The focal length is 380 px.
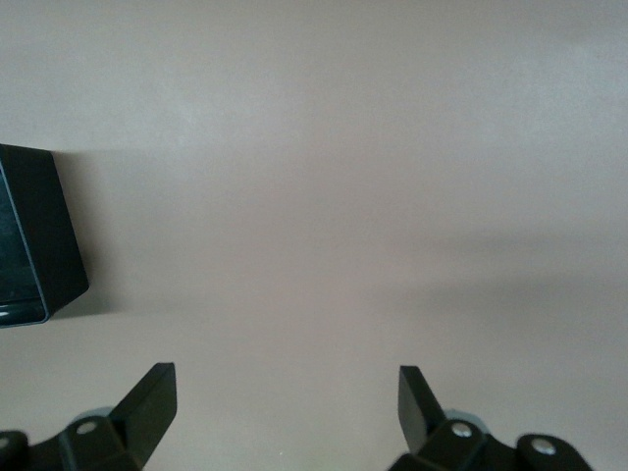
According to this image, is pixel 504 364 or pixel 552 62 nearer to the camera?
pixel 552 62

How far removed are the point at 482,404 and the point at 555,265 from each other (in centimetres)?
24.7

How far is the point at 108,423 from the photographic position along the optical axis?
0.364 feet

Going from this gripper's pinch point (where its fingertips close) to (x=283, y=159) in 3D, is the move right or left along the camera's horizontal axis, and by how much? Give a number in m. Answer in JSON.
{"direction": "left", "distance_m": 0.037}

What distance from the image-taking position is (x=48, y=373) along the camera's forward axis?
2.086 feet

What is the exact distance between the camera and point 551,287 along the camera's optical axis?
55.7cm

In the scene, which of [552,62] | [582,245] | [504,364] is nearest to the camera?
[552,62]

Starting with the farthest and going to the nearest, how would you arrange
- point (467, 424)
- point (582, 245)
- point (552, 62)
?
1. point (582, 245)
2. point (552, 62)
3. point (467, 424)

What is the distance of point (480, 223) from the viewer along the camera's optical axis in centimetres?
54.4

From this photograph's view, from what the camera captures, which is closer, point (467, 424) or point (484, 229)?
point (467, 424)

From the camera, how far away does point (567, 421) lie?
598 millimetres

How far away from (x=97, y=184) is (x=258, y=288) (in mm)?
287

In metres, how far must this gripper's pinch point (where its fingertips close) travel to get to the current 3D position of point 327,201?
0.404

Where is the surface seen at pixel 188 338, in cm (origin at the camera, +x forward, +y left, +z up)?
(60.8, 20.5, -16.2)

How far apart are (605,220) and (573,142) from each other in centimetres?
12.2

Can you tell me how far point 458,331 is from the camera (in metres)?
0.578

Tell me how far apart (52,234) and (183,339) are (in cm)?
24.4

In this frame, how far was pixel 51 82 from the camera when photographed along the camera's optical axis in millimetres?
540

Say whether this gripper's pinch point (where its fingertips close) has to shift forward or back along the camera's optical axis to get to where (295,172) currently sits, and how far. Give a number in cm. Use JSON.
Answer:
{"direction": "forward", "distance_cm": 38.2}

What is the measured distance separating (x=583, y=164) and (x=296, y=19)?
1.440 ft

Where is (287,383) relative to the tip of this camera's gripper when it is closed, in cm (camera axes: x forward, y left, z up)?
(45.0, 3.5, -17.7)

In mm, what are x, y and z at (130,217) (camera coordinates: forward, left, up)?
(573, 283, 30)

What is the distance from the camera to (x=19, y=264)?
22.77 inches

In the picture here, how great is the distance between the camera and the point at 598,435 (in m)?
0.599

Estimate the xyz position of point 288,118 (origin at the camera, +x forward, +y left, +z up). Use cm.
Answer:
(53.1, 3.8, 16.6)

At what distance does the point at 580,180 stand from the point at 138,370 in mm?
734

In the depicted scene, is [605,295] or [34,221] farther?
[605,295]
